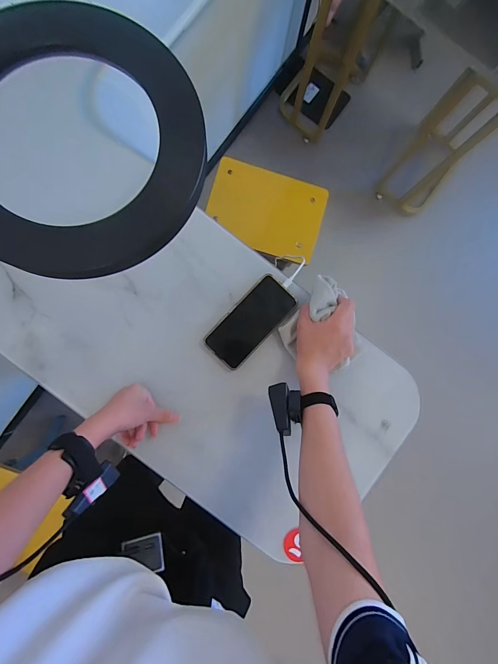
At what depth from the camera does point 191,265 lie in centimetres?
57.1

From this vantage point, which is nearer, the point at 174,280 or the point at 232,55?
the point at 174,280

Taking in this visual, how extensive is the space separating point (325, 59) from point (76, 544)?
182.7 cm

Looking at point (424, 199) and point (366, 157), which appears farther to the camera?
point (366, 157)

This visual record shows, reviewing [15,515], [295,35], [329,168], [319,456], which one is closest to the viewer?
[15,515]

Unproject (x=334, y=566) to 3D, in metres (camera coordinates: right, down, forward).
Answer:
(0.078, 0.216, 0.298)

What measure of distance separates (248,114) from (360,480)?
146.6 cm

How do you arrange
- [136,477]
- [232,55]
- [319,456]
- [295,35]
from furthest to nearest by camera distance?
[295,35]
[232,55]
[136,477]
[319,456]

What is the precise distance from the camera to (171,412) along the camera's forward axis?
54.8cm

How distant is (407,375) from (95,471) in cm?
52.2

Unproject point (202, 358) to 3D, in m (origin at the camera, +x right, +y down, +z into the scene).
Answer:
(-0.082, 0.047, 0.574)

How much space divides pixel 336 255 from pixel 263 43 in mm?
1094

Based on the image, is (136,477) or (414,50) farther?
(414,50)

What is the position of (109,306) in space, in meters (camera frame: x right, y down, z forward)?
(-0.242, -0.044, 0.564)

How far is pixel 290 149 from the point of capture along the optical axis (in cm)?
151.7

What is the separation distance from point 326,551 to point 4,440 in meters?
1.437

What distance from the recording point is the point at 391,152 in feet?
5.705

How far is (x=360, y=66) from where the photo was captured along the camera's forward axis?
1.387m

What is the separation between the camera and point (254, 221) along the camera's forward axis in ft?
3.437

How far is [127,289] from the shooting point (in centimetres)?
56.4

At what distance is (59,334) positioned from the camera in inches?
21.74

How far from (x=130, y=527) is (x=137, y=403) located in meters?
0.258

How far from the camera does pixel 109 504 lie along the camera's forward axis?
58.9 centimetres
